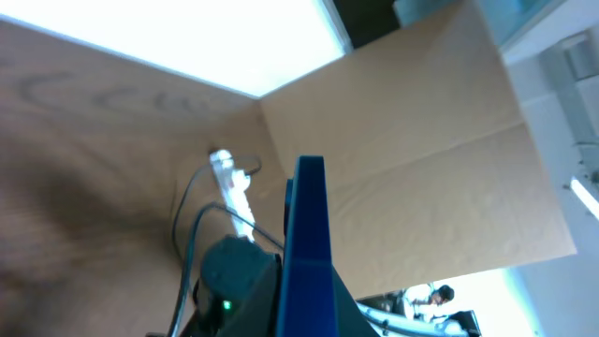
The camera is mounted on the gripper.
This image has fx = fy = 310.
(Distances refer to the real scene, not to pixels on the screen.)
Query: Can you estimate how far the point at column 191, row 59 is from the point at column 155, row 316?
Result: About 531 mm.
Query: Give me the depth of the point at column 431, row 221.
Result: 980 mm.
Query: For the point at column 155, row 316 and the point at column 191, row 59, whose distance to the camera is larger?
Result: The point at column 191, row 59, it's more distant.
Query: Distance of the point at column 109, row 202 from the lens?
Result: Estimated at 447 mm.
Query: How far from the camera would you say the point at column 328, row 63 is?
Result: Roughly 1028 mm from the viewpoint.
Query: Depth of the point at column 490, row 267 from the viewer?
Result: 937 mm from the camera.
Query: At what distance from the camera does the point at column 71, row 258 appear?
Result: It's roughly 373 mm from the lens.
